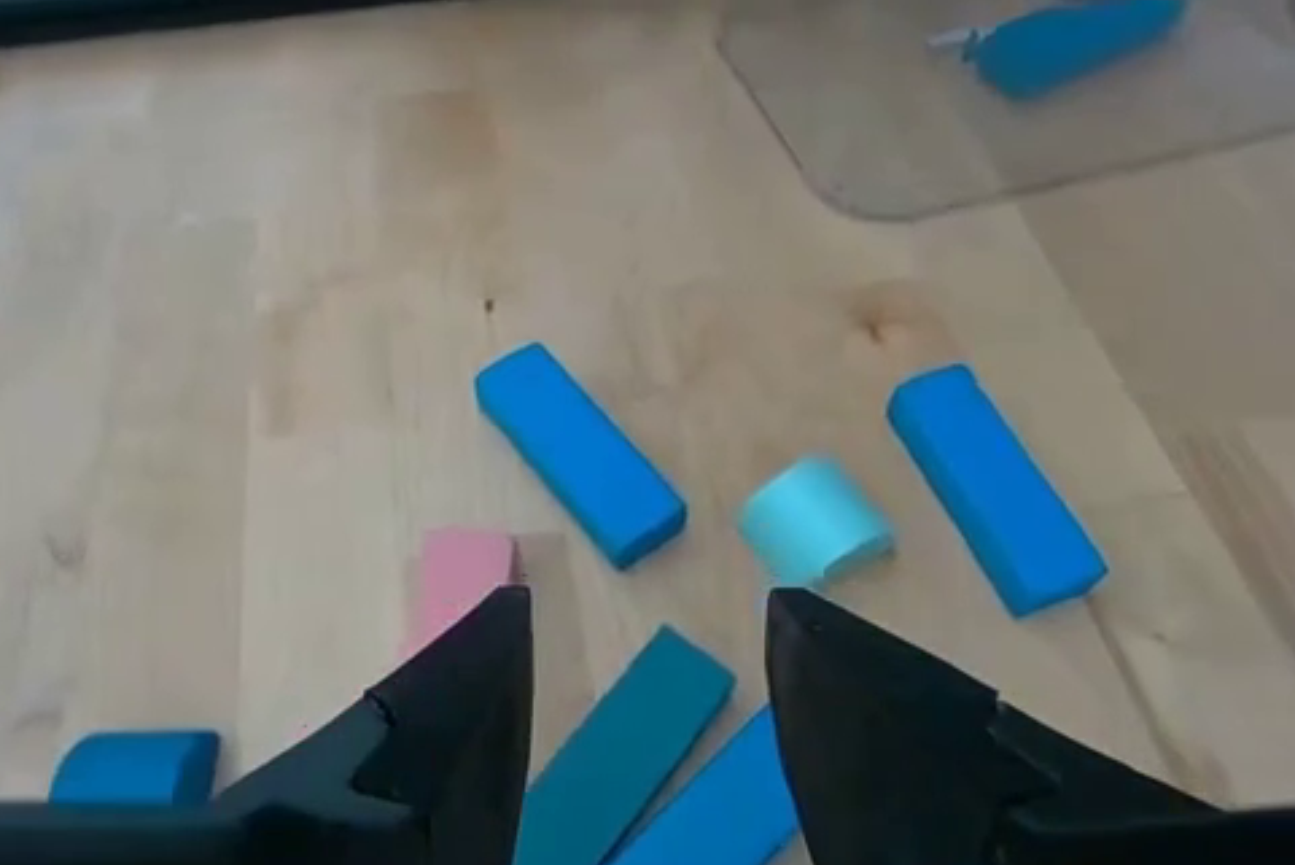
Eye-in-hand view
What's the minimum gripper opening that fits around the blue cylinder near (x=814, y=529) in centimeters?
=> approx. 3.3 centimeters
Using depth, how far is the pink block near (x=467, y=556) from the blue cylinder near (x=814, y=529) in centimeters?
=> approx. 9.5 centimeters
